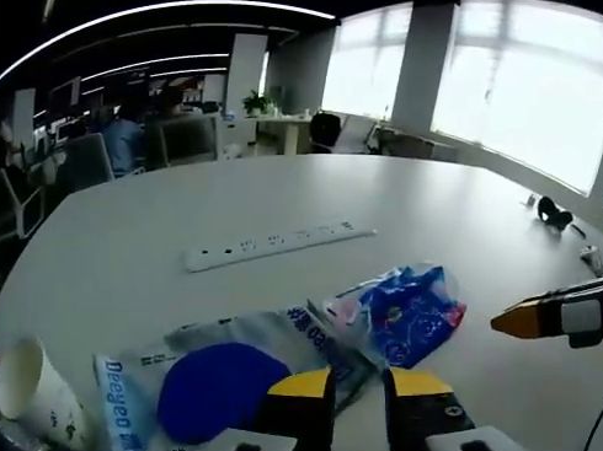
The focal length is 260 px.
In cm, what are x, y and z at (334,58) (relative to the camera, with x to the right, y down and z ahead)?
(40.4, -290.9, 380.8)

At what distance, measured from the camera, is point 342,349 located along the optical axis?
0.600 ft

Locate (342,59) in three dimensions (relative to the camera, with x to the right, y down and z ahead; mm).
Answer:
(524, -2756, 3622)

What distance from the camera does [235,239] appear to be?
0.377 metres

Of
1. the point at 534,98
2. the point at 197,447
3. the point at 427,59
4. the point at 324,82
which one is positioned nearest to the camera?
the point at 197,447

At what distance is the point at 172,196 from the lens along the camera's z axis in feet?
1.760

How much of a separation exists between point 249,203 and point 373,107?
330.4 cm

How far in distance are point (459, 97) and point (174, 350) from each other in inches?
113.99

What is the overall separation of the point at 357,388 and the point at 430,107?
296.7 cm

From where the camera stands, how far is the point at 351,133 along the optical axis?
230.2 cm

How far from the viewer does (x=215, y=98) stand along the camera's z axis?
502.8 centimetres

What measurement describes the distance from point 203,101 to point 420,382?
611.4 cm

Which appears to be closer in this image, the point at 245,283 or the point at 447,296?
the point at 447,296

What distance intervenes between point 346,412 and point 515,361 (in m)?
0.193

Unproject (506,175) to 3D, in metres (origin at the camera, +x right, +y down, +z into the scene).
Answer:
(1.737, -0.517, 1.729)

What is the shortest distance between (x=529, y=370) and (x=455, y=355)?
0.098 metres

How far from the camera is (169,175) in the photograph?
0.698m

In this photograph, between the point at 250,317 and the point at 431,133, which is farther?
the point at 431,133

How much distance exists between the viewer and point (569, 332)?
0.087 m

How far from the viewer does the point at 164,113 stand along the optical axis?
1483mm

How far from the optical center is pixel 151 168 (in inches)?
63.49

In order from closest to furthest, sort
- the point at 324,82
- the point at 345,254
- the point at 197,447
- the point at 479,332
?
the point at 197,447 → the point at 479,332 → the point at 345,254 → the point at 324,82

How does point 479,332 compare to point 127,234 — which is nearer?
point 479,332
